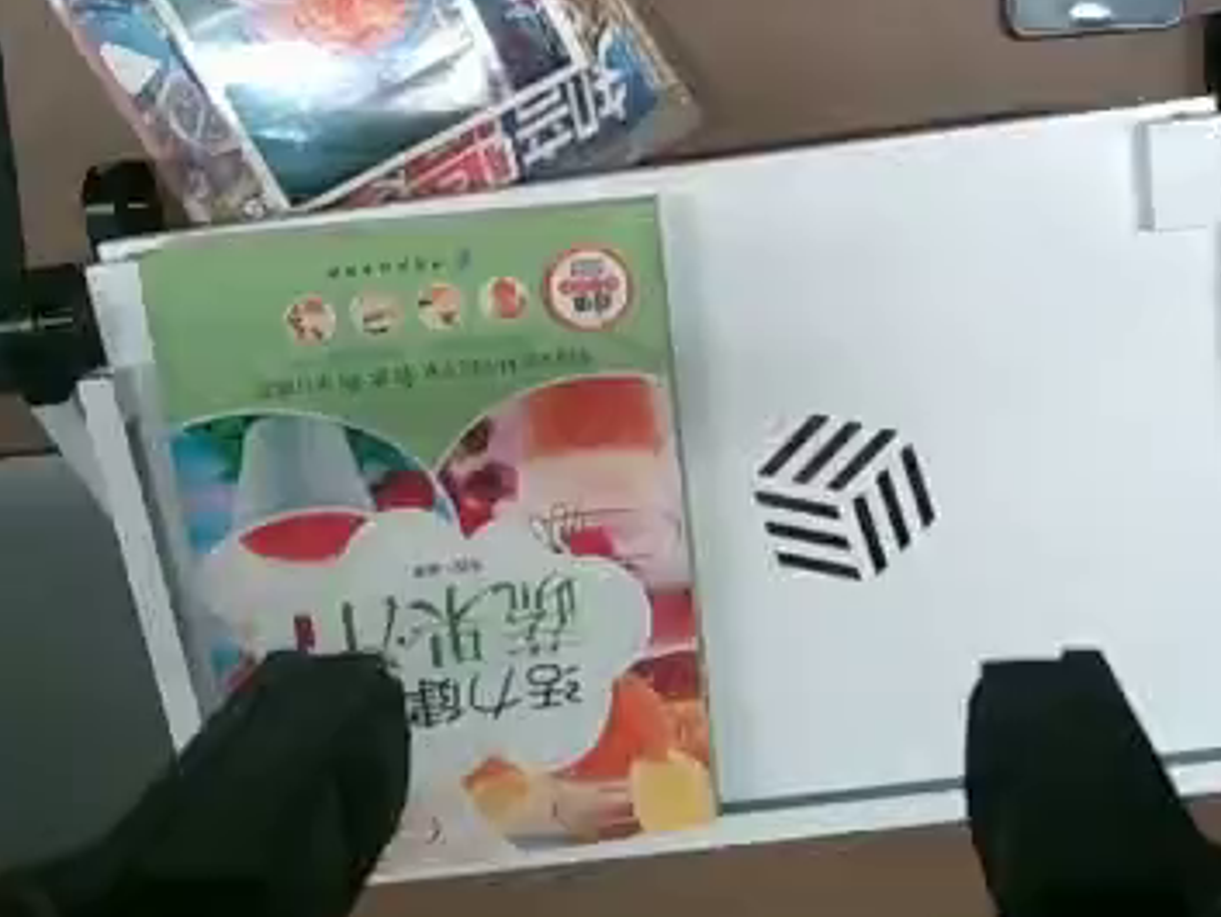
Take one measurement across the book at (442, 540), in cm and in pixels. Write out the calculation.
True size ≈ 18.7 cm
Edges: (176, 566), (682, 517)
Apparent size = √((682 - 176)² + (566 - 517)²) = 508 px
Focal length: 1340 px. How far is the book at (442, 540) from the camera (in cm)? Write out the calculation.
Distance from the camera = focal length · true size / apparent size = 1340 · 18.7 / 508 = 49.3 cm
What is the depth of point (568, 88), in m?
0.565
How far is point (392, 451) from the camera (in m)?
0.471
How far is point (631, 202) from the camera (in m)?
0.453
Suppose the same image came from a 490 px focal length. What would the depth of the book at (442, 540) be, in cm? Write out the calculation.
Distance from the camera = focal length · true size / apparent size = 490 · 18.7 / 508 = 18.0 cm
